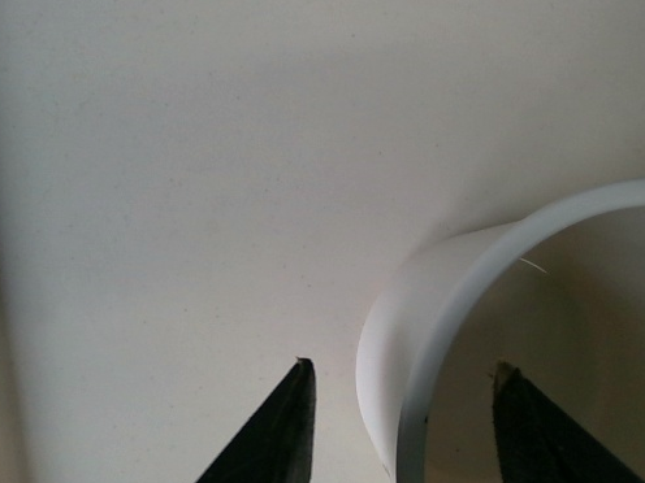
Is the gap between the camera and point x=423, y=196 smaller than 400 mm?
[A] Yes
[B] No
[A]
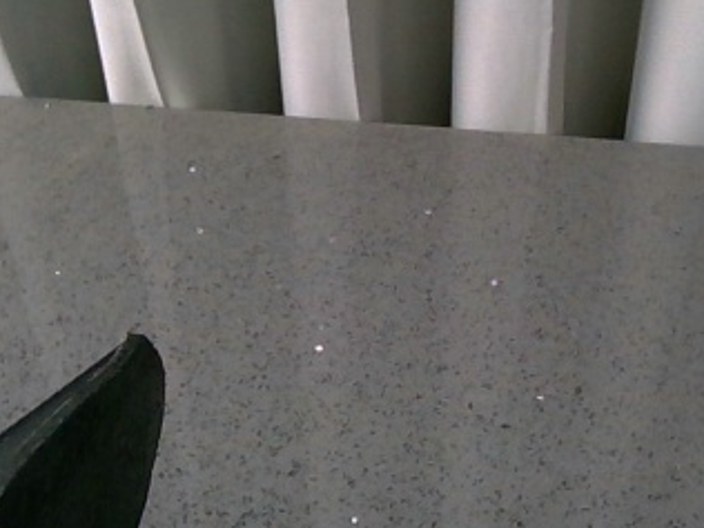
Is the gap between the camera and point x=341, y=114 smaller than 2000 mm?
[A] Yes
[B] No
[A]
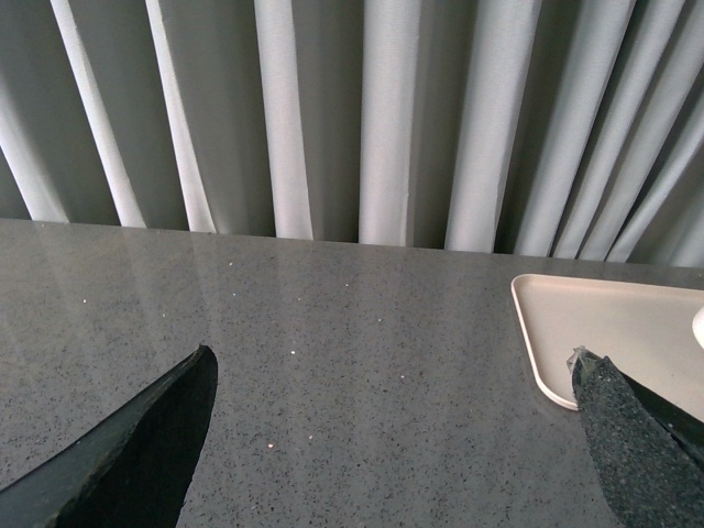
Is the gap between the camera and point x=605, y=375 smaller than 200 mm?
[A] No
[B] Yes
[B]
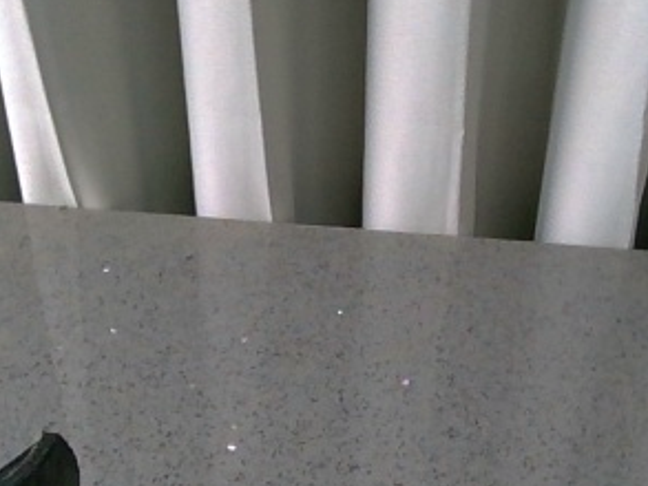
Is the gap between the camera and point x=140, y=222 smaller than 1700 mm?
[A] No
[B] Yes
[B]
